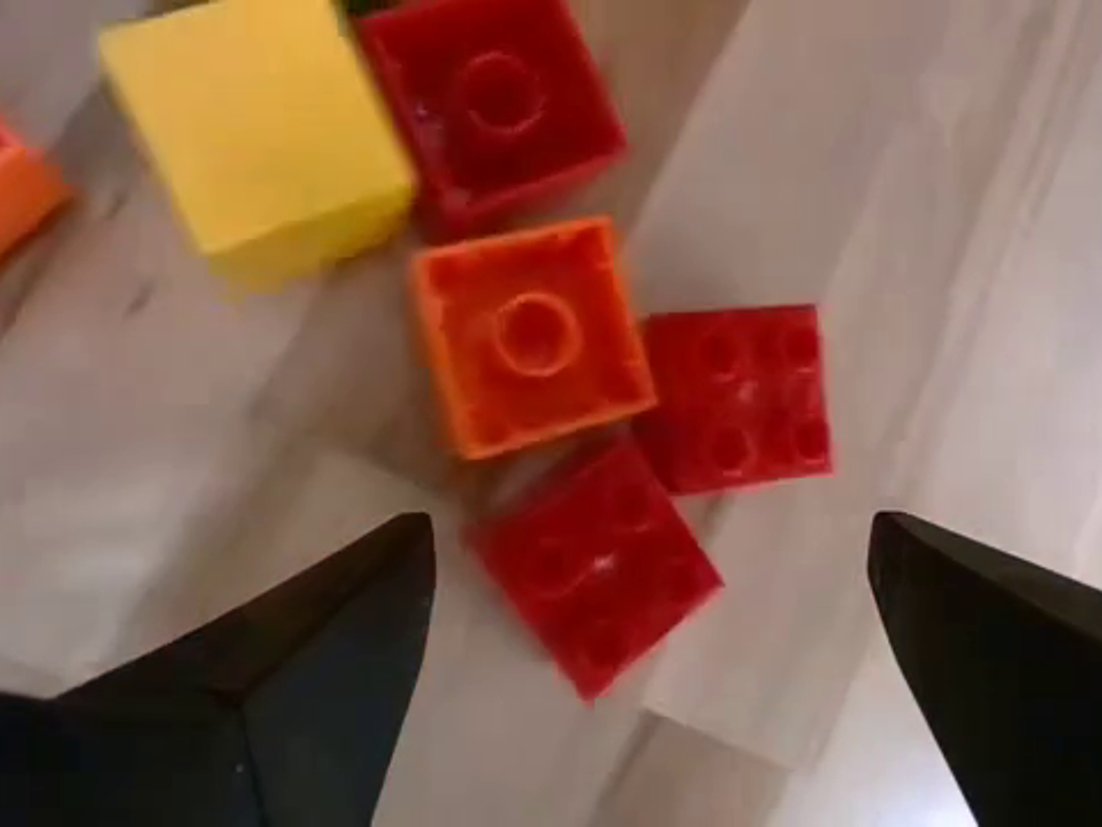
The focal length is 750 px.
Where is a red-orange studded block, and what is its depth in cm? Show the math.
Location: (538, 364)
Edges: (505, 235), (557, 435)
Size in the image = sqrt((557 - 505)**2 + (435 - 235)**2) = 207 px
Actual size ~ 3.2 cm
Distance from the camera = focal length * actual size / size in the image = 750 * 3.2 / 207 = 11.6 cm
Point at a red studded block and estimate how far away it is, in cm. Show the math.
Location: (593, 559)
Edges: (543, 483), (658, 641)
Size in the image = sqrt((658 - 543)**2 + (641 - 483)**2) = 195 px
Actual size ~ 3.3 cm
Distance from the camera = focal length * actual size / size in the image = 750 * 3.3 / 195 = 12.7 cm
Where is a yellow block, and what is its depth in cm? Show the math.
Location: (242, 81)
Edges: (163, 175), (366, 74)
Size in the image = sqrt((366 - 163)**2 + (175 - 74)**2) = 227 px
Actual size ~ 2.9 cm
Distance from the camera = focal length * actual size / size in the image = 750 * 2.9 / 227 = 9.6 cm
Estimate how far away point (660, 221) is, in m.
0.147
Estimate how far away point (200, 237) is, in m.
0.094
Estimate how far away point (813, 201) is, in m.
0.159
